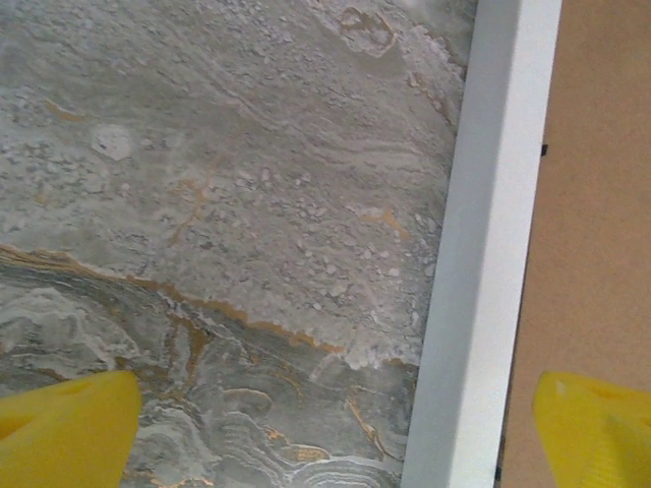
Question: please estimate depth for the surface at [338, 208]
A. 26 centimetres
B. 14 centimetres
Answer: B

Question: Distance of the surface at [30, 394] from the lens?
A. 8 centimetres
B. 15 centimetres
C. 4 centimetres
Answer: A

Question: How far is the surface at [106, 277] from the surface at [326, 75]?
A. 9 centimetres
B. 2 centimetres
C. 5 centimetres
D. 1 centimetre
Answer: A

Question: Which is nearer to the camera, would you say: the surface at [224, 230] or the surface at [627, 400]?
A. the surface at [627, 400]
B. the surface at [224, 230]
Answer: A

